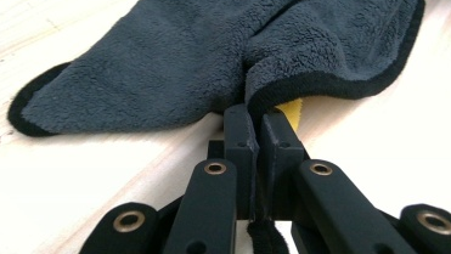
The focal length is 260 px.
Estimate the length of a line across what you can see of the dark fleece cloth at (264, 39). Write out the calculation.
Physical span ≈ 27.3 cm
Endpoints: (55, 67), (420, 19)
Span in the image = √((420 - 55)² + (67 - 19)²) = 368 px
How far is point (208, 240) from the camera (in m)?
0.050
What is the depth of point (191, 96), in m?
0.158
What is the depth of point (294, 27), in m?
0.143
